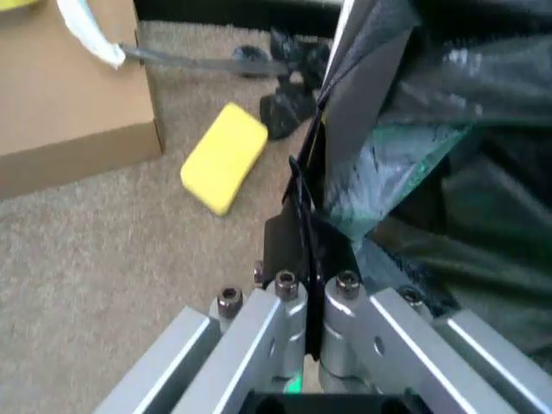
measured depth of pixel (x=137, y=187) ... 34.6 cm
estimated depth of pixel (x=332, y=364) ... 9.6 cm
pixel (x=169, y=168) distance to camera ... 36.2 cm
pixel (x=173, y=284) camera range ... 31.5 cm
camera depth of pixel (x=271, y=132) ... 40.3 cm
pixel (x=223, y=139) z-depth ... 36.1 cm
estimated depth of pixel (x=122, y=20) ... 35.8 cm
